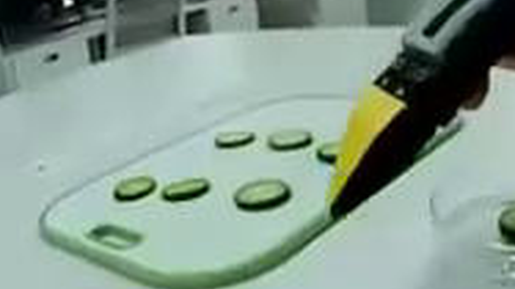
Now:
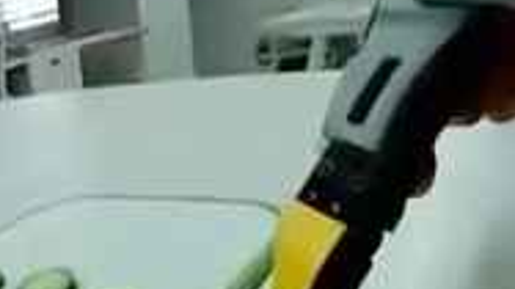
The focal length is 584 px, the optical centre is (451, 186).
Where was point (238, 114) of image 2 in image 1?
hidden
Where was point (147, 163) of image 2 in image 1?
[351, 81]
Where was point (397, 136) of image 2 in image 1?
moved
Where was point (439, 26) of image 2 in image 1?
moved
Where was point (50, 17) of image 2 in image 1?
out of view
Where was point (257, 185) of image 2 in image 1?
hidden
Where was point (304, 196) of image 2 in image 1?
moved
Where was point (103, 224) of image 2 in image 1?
[325, 111]
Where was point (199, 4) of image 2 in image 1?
out of view
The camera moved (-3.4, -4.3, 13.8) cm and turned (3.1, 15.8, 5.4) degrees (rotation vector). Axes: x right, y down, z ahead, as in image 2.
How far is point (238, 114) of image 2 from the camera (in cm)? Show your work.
In image 1: hidden, so can't triangulate
Depth ≈ 56.4 cm
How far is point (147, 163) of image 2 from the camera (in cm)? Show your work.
In image 1: (351, 81)
Lens distortion: too large to triangulate
Depth ≈ 41.7 cm
